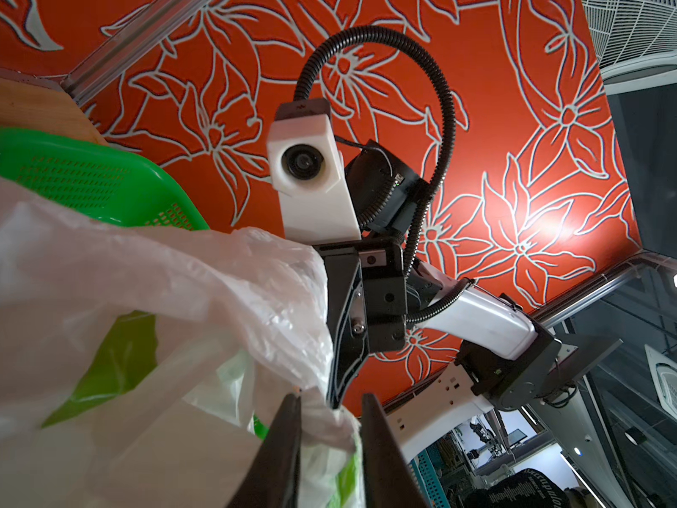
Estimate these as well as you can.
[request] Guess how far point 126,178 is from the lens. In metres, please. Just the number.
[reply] 0.384
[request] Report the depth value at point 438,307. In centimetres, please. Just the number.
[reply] 29.1
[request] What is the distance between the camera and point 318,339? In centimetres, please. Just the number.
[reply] 11.4
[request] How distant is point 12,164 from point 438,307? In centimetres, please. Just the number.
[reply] 41.2
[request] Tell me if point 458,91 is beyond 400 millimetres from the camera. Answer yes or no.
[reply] Yes
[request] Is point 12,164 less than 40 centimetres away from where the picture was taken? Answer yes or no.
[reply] Yes
